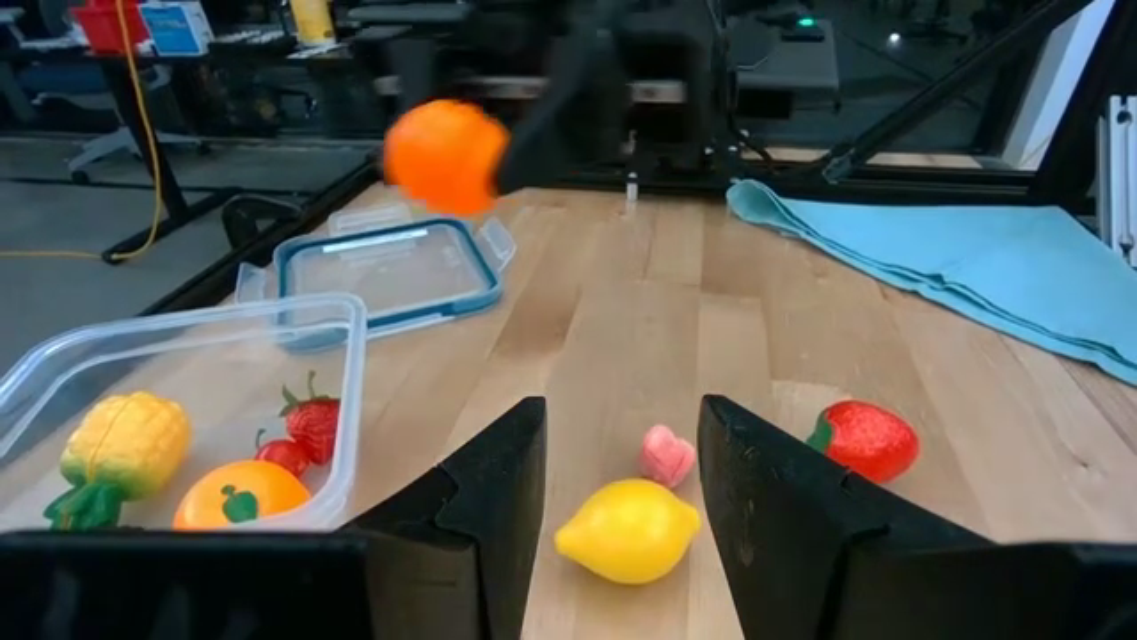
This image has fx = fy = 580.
Does a rightward nudge carry the strawberry near 862,434 toward the centre or away from the centre of the image? Away from the centre.
Discarding the one that sits lower in the picture, which of the yellow lemon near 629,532 or the strawberry near 862,434 is kept? The strawberry.
If I want a cropped picture showing the yellow lemon without the strawberry near 862,434, should I cut from the right or left side? Right.
Working left-to-right across the frame, which of the orange fruit near 445,144 and the yellow lemon gets handled last, the orange fruit near 445,144 or the yellow lemon? The yellow lemon.
Measuring distance in pixels from the image's bottom edge, which of the yellow lemon or the strawberry near 862,434 is closer? The yellow lemon.
